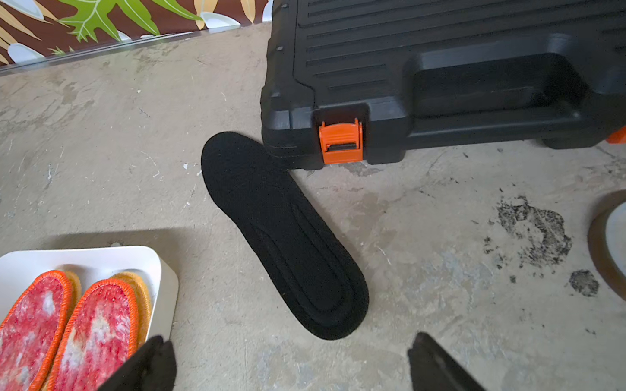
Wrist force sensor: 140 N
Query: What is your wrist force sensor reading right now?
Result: 140 N
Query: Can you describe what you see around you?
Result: I see a worn grey floor with a black insole lying on it, next to a black plastic case with orange latches. At the lower left is a white tray holding red-and-white items with orange edging, and a patterned covering with leaves runs along the top left. Part of a round object with a brown rim shows at the right edge.
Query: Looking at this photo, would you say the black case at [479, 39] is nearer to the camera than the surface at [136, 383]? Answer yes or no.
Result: no
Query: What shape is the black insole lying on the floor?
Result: It is a long, rounded shape like the sole of a foot.
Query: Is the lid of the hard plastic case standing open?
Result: No, the case is closed.
